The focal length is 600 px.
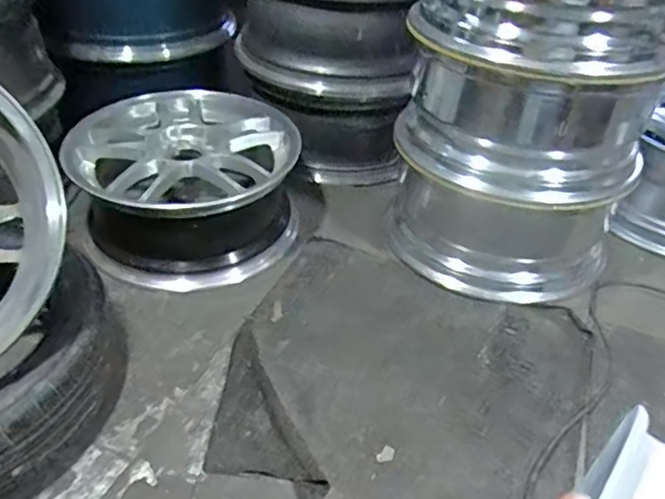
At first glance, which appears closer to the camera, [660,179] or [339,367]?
[339,367]

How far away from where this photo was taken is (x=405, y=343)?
105.6 cm

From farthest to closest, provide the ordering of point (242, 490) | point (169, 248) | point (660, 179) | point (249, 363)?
point (660, 179) > point (169, 248) > point (249, 363) > point (242, 490)

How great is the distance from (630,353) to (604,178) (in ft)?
1.021

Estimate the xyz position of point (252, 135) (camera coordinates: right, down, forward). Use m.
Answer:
(-0.168, -0.239, 1.264)

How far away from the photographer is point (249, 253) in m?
1.202

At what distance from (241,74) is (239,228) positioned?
560 mm

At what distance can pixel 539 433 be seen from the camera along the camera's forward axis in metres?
0.918

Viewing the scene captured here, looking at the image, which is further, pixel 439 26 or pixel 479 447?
pixel 439 26

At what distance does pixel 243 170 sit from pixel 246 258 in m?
0.180

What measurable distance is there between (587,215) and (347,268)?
1.531ft

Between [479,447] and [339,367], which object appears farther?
[339,367]

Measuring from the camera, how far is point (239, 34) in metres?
1.524

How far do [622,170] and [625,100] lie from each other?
149 millimetres

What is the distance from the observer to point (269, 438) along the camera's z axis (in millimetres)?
900

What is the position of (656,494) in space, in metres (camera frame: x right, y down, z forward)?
(0.230, 0.173, 0.428)

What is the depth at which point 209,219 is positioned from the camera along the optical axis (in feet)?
3.710

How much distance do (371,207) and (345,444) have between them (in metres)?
0.655

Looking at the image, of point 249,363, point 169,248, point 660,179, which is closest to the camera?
point 249,363

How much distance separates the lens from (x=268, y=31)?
146.7 centimetres

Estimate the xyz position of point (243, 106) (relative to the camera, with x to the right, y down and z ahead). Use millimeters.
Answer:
(-195, -313, 1321)

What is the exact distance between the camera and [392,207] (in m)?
1.377

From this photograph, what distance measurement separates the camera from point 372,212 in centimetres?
140.4
